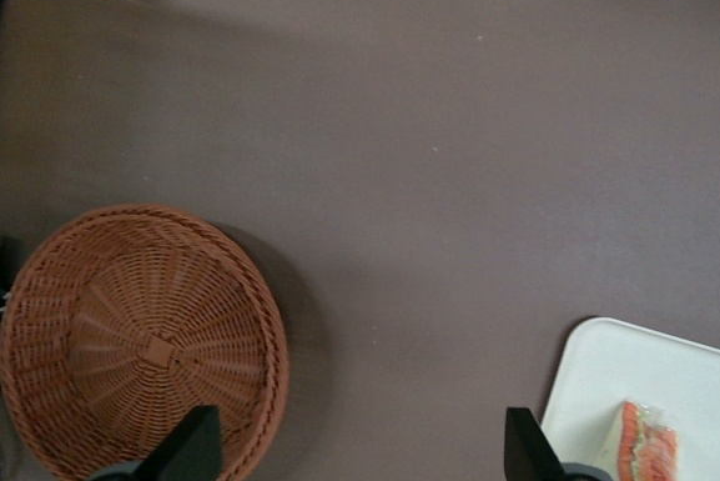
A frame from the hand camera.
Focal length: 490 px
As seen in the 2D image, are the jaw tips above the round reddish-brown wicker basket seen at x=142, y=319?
nope
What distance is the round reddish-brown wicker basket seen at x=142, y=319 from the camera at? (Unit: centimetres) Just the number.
48.6
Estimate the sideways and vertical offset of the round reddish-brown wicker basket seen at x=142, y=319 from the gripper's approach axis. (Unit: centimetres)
left by 24.8, down by 6.3
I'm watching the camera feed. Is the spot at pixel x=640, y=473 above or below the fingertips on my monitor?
below
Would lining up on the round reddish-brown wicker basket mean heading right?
nope
